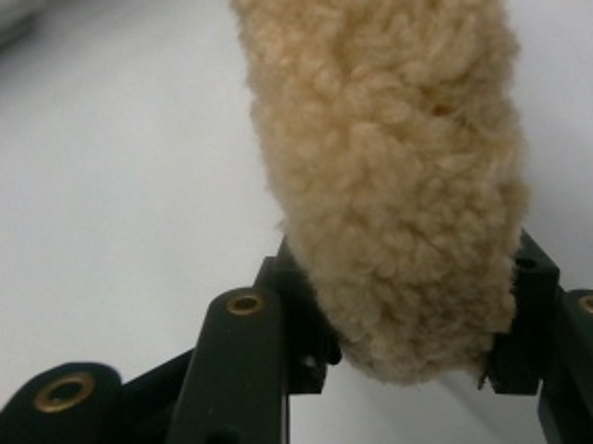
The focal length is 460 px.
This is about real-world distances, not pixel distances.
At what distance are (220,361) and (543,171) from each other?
147 mm

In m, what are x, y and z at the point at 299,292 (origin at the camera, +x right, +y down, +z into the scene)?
(0.001, 0.012, 0.078)

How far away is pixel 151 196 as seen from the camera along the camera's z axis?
20.5 centimetres

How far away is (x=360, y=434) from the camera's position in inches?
5.49

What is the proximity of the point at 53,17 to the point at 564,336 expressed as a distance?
1.072ft

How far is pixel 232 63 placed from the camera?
0.231 meters

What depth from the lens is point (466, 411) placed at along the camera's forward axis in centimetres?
13.3

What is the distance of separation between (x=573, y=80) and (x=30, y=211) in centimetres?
24.4

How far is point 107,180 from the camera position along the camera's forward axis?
21.7cm

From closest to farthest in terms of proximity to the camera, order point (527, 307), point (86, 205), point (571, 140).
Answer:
1. point (527, 307)
2. point (571, 140)
3. point (86, 205)

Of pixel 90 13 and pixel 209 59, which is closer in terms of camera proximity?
pixel 209 59

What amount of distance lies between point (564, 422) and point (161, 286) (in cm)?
15.0

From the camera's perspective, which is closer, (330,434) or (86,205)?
(330,434)

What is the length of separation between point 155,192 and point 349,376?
0.116 metres

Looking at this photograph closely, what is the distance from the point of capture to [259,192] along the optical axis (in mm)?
191

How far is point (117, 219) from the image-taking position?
0.204 m

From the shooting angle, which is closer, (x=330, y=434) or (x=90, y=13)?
(x=330, y=434)

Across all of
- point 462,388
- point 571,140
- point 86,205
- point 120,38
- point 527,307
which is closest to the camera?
point 527,307

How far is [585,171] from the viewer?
156mm

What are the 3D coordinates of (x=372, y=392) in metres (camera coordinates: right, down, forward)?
(0.024, 0.055, 0.144)

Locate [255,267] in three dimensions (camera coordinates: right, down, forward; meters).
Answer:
(-0.015, 0.017, 0.175)

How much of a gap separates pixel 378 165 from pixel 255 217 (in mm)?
129

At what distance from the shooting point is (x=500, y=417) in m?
0.130
